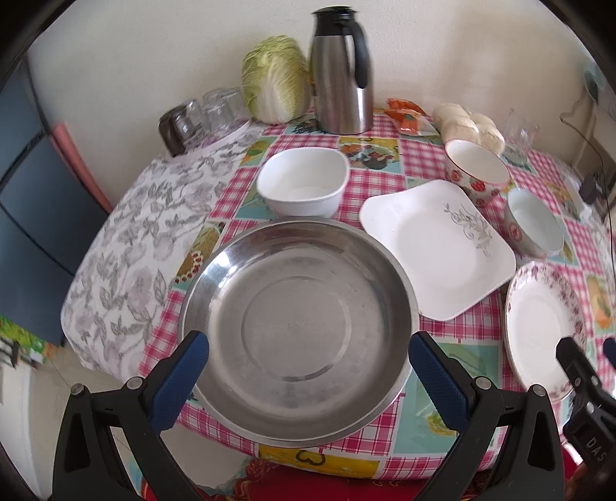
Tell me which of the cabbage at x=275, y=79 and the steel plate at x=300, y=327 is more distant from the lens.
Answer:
It's the cabbage.
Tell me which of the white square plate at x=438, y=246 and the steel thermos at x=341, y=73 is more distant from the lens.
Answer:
It's the steel thermos.
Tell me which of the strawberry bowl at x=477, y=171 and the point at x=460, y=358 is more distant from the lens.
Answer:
It's the strawberry bowl at x=477, y=171.
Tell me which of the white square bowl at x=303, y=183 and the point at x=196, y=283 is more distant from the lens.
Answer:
It's the white square bowl at x=303, y=183.
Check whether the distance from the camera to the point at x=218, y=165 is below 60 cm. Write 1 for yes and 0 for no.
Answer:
1
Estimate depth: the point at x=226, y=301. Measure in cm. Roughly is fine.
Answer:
26 cm, roughly.
